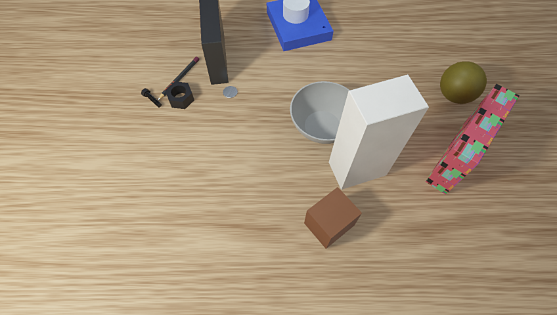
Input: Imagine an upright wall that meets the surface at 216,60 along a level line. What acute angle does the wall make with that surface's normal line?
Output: around 90°
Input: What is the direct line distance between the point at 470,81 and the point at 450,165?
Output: around 16.0 cm
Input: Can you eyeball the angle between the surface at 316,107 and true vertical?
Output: around 39°
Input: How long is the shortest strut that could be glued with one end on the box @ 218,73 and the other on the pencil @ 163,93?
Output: around 1.7 cm
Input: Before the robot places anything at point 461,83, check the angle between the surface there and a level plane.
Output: around 50°
